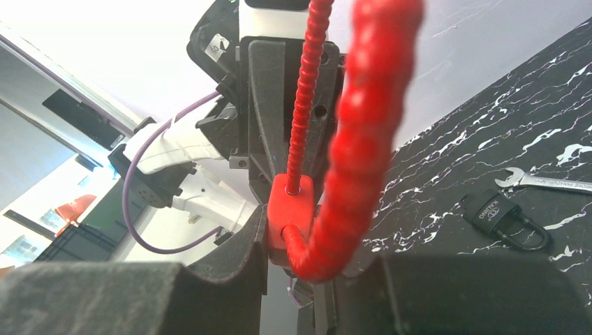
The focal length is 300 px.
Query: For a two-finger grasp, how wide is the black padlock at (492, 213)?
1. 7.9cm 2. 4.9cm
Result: 2
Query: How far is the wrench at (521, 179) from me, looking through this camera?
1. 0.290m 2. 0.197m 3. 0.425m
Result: 3
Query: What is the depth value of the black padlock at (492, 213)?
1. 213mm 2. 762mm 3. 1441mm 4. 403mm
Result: 4
